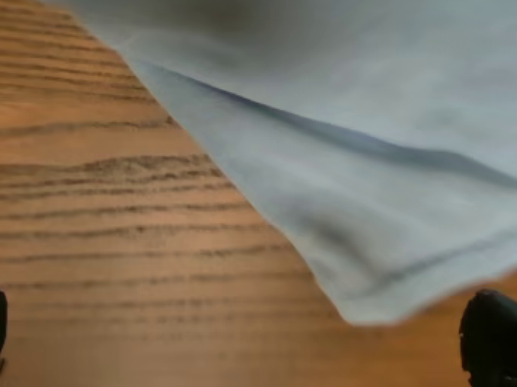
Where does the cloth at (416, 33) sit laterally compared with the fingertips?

right by 1.9 inches

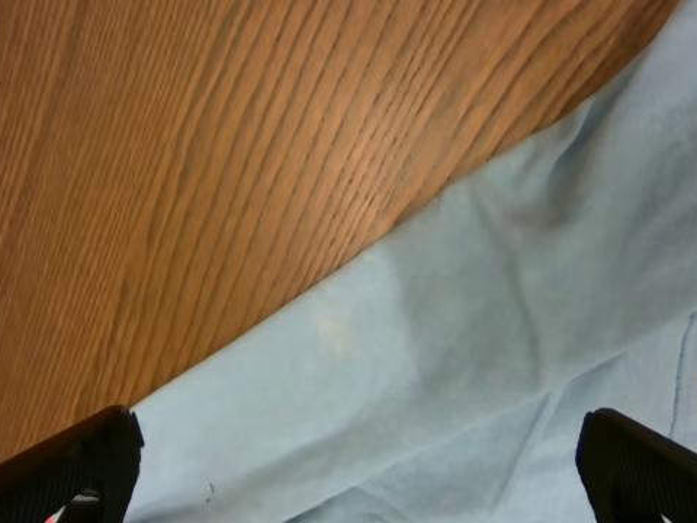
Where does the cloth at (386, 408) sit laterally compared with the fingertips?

right by 0.6 inches

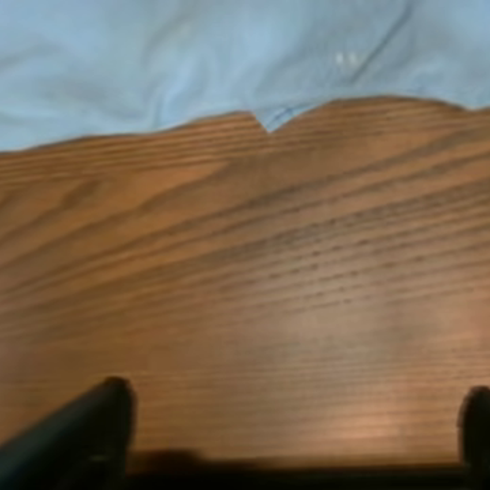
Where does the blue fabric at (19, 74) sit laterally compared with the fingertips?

left by 5.0 inches

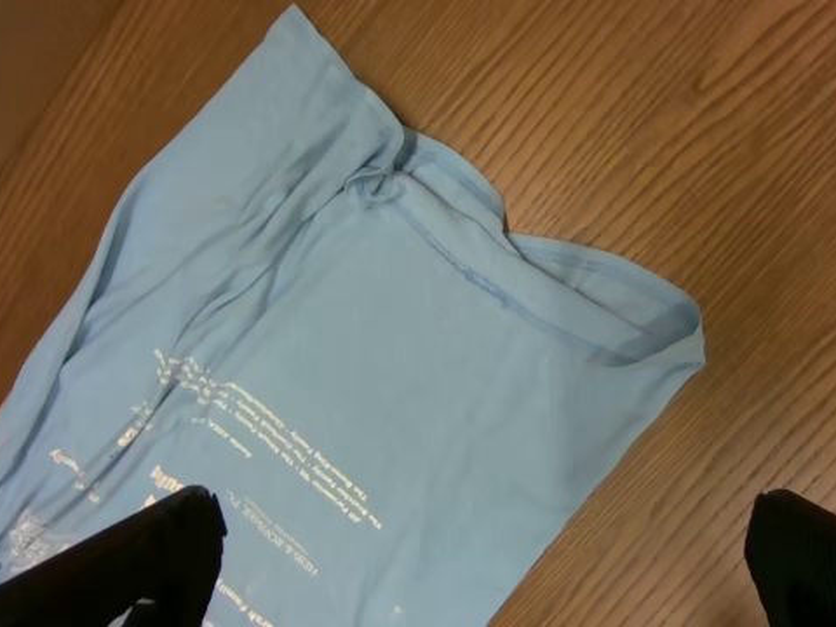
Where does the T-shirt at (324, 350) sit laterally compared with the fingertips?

left by 4.6 inches

